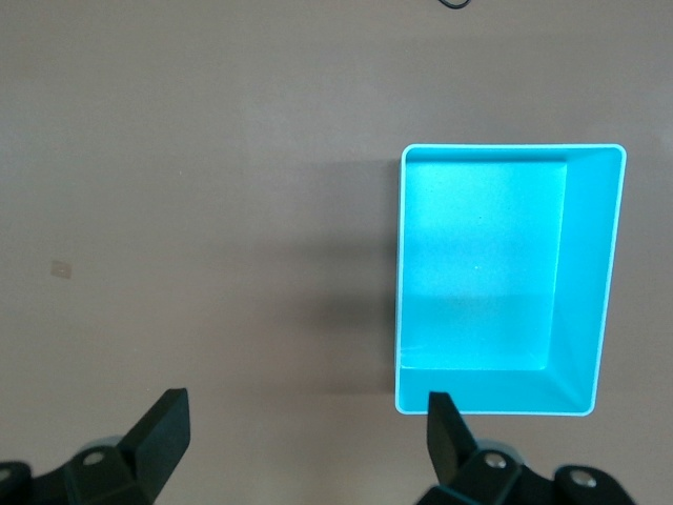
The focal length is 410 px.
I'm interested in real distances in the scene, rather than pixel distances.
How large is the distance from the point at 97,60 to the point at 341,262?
41.7 cm

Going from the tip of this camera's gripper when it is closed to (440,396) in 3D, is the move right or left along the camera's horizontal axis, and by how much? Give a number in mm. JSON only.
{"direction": "right", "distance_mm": 46}

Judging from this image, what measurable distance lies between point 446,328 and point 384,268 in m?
0.125

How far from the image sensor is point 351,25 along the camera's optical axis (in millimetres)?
509

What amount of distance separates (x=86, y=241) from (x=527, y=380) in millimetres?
648

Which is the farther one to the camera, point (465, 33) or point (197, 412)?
point (197, 412)

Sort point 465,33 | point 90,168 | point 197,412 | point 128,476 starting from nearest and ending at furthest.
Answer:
1. point 128,476
2. point 465,33
3. point 90,168
4. point 197,412

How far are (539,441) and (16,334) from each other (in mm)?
800

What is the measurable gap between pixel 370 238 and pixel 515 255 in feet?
0.653

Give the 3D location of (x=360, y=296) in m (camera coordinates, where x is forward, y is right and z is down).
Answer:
(0.573, 0.030, 0.059)

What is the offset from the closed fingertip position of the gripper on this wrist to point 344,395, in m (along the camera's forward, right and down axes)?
(0.438, 0.019, 0.149)

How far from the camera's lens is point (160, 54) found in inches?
20.59

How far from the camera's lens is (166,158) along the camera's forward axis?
1.796ft

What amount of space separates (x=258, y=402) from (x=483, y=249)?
0.395 m

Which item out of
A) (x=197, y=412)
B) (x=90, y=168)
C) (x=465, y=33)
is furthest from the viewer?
(x=197, y=412)

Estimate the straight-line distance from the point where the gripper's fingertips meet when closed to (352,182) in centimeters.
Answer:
41.3

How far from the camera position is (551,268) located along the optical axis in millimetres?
555

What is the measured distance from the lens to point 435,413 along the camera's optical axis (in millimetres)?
133

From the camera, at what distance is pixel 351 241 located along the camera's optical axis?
0.559 meters

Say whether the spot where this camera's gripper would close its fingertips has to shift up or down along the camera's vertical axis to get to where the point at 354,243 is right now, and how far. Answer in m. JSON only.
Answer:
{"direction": "up", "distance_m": 0.074}

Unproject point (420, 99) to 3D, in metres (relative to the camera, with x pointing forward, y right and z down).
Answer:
(0.523, 0.104, -0.199)

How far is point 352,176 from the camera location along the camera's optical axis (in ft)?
1.784

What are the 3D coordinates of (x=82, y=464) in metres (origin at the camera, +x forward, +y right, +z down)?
(0.103, -0.066, 0.054)

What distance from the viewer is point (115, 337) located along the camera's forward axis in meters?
0.598

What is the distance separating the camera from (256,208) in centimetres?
55.6

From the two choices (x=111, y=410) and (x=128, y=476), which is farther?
(x=111, y=410)
